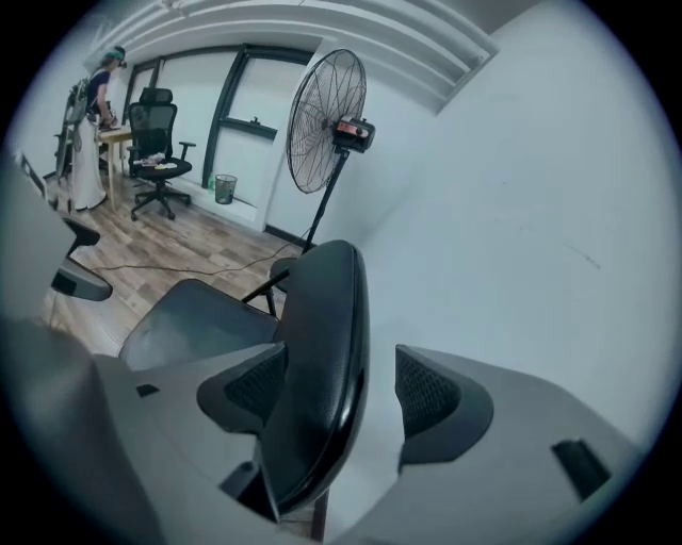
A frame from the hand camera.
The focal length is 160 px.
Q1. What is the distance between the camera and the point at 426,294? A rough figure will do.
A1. 46cm.

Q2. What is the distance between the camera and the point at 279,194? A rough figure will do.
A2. 134cm.

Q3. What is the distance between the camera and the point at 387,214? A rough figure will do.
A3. 113cm.

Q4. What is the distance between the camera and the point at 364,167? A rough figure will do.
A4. 116cm.

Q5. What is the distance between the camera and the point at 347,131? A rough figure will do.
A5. 65cm.

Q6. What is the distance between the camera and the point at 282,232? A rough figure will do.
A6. 155cm.

